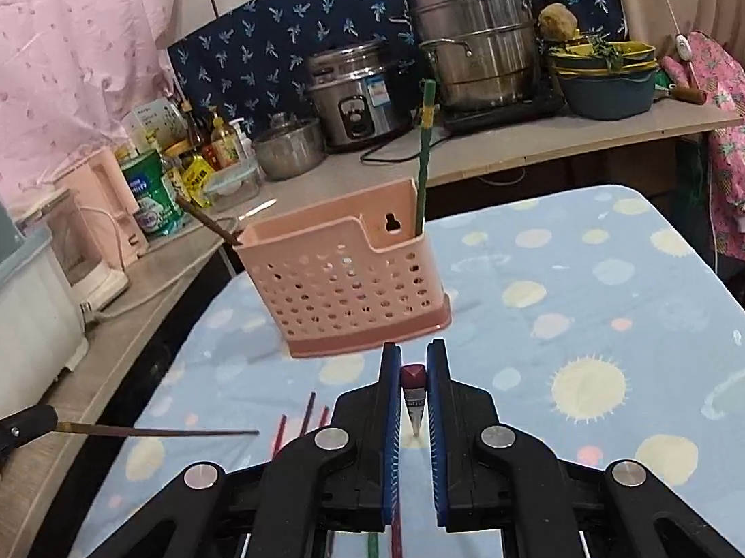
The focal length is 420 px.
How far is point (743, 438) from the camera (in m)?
0.210
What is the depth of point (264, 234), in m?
0.440
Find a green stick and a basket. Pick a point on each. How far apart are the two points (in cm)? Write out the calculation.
Green stick: at (426, 121), depth ≈ 32.6 cm
Basket: at (343, 275), depth ≈ 39.6 cm
Offset in the image plane ≈ 14.8 cm
Depth offset = 39.6 − 32.6 = 7.0 cm
Total distance = √(offset in the image plane² + depth offset²) = √(14.8² + 7.0²) = 16.4 cm
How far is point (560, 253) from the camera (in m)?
0.480
